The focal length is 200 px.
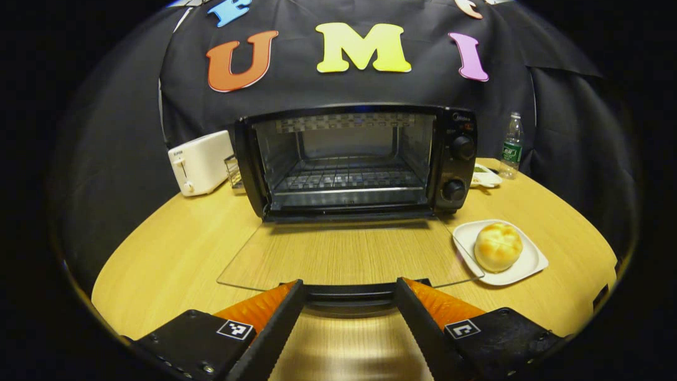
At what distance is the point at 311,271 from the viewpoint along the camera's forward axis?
22.3cm

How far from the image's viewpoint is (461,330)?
5.3 cm

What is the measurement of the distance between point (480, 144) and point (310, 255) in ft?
2.671

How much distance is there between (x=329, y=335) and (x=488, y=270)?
0.675ft

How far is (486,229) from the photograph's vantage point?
0.687ft

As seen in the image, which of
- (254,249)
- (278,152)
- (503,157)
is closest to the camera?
(254,249)

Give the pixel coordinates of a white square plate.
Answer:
(532, 263)

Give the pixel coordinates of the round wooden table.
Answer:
(168,257)

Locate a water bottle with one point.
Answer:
(511, 145)

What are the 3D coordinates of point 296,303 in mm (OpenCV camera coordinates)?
(-31, 89, 116)

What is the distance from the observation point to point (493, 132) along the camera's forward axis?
630 mm

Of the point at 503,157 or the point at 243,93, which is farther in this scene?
the point at 243,93

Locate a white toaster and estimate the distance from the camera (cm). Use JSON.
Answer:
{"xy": [200, 162], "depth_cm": 41.7}

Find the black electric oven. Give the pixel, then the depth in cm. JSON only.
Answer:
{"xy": [354, 157], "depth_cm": 47.1}

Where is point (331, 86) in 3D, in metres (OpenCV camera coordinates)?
(-0.028, -0.396, 0.580)

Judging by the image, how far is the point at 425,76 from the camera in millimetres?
556

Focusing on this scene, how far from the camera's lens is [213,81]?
1.780 ft

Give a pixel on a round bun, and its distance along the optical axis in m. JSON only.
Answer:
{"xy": [498, 246], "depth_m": 0.175}

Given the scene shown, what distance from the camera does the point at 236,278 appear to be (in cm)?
21.2

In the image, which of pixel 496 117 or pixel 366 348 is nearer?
pixel 366 348

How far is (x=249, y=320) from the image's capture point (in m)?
0.077

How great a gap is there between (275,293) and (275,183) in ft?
0.788

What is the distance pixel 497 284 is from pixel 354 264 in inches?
7.14
